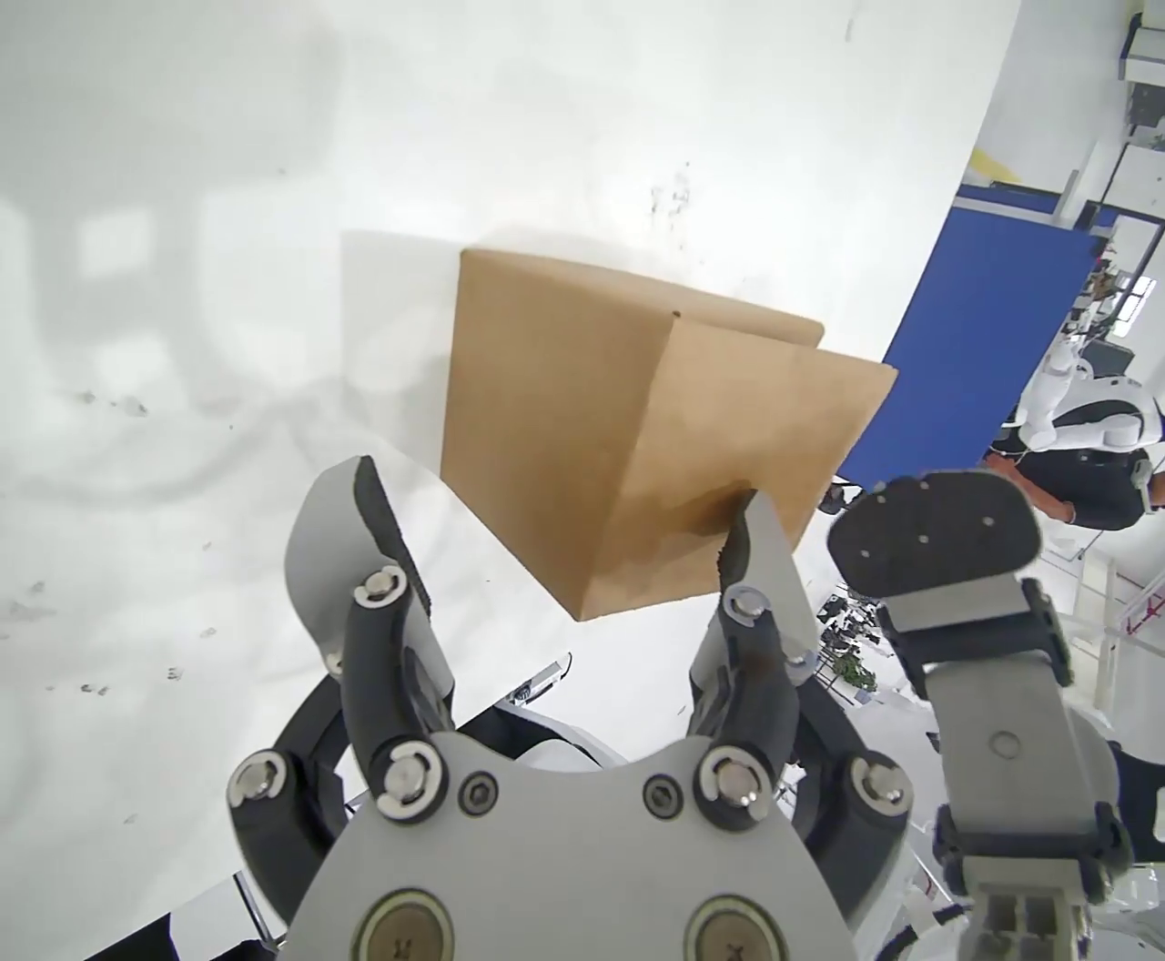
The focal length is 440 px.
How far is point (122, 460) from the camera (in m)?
0.099
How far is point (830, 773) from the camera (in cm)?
6.9
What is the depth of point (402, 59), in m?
0.096
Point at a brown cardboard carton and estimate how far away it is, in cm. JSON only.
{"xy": [544, 410], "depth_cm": 11.0}
